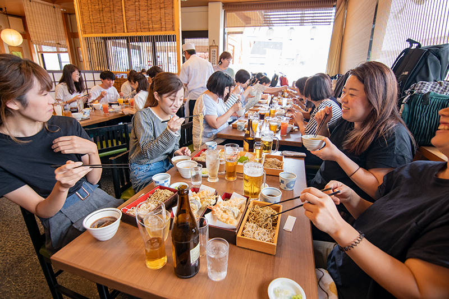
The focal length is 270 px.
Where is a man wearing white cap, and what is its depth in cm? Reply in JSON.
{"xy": [193, 76], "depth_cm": 282.8}
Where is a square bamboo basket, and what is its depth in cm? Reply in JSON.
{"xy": [255, 242], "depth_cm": 60.8}
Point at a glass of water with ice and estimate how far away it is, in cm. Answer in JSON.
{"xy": [217, 258], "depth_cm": 54.0}
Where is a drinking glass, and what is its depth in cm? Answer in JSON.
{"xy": [152, 232], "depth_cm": 57.9}
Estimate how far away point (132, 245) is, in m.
0.629
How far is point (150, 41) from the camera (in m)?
3.955
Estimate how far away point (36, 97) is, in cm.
77.8
